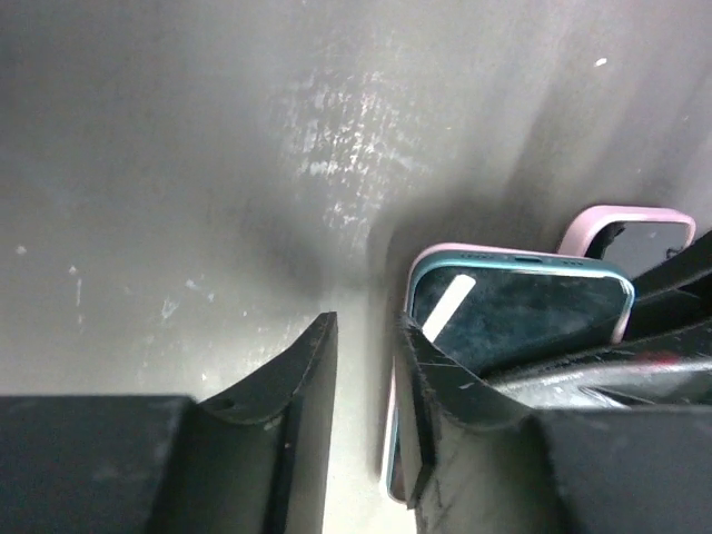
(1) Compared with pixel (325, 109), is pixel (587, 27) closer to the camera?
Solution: nope
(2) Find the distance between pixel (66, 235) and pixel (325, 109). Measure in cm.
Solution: ~7.6 cm
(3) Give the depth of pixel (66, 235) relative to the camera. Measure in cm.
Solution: ~11.1 cm
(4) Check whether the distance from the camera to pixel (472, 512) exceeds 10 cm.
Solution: nope
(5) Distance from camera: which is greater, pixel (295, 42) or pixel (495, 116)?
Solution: pixel (495, 116)
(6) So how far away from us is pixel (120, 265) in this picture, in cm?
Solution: ~12.0 cm
